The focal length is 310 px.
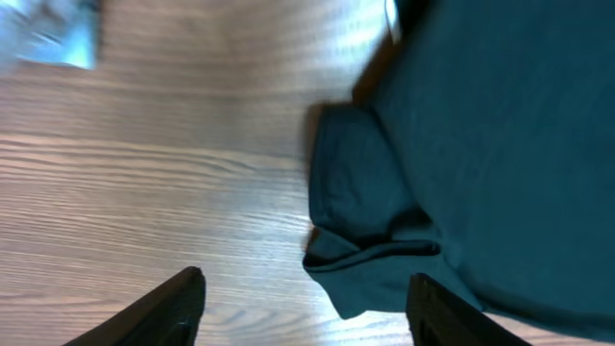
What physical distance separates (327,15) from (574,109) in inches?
7.21

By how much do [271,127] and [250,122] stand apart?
16mm

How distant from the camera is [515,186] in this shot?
0.788ft

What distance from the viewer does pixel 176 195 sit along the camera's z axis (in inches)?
9.86

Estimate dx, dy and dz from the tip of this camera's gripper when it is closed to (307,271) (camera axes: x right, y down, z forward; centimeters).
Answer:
(0.0, 4.7, 16.2)

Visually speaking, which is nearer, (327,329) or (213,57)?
(213,57)

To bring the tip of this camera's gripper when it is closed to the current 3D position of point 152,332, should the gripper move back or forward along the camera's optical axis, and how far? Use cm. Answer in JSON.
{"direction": "back", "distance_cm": 3.0}

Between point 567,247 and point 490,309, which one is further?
point 490,309

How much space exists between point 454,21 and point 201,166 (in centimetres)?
20.1

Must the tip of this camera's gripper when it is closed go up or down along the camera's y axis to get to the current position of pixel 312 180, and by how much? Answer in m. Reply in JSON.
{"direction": "up", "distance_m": 0.029}

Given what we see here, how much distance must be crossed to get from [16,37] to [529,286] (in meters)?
0.39

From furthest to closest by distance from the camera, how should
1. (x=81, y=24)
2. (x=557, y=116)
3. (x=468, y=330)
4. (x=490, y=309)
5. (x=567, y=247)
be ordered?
(x=490, y=309) → (x=567, y=247) → (x=557, y=116) → (x=81, y=24) → (x=468, y=330)

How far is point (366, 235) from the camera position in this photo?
0.26 m

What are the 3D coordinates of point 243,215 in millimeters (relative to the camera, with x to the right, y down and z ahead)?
(-54, 34, 257)

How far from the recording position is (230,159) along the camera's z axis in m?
0.24

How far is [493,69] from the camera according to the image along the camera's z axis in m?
0.21

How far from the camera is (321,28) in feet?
0.66

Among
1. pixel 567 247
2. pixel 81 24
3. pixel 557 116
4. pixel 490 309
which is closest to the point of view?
pixel 81 24

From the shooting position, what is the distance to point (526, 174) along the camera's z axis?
0.774 feet

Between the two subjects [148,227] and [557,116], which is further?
[148,227]

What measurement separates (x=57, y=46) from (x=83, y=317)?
264 millimetres

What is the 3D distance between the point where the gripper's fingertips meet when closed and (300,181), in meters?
0.15

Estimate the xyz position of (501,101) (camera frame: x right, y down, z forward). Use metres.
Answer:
(0.133, -0.050, 0.214)

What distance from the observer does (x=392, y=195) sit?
24.4cm

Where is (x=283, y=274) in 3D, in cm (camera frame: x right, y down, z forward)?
(-2.2, 9.1, 28.1)

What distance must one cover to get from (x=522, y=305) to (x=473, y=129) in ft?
0.61

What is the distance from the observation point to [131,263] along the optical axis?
0.28 meters
